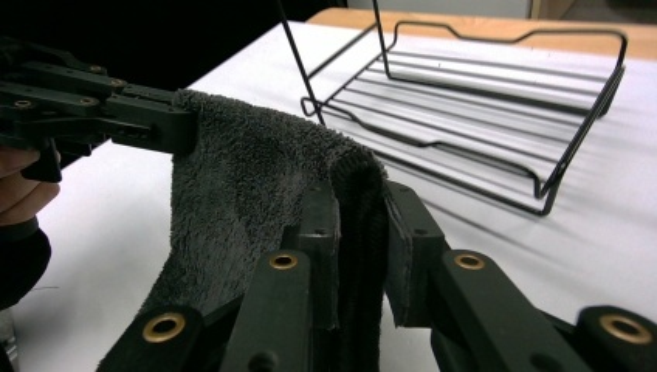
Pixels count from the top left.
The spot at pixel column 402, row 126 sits 31.2 cm from the camera.
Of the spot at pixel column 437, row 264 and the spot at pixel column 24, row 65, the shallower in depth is the spot at pixel column 437, row 264.
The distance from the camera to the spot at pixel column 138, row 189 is 36.6 cm.
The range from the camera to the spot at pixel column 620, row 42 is 32.8 cm.
